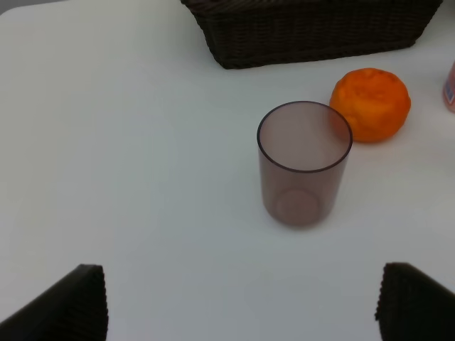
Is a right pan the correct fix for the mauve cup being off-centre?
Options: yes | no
yes
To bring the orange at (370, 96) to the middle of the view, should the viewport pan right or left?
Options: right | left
right
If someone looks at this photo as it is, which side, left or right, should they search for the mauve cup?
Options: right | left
right
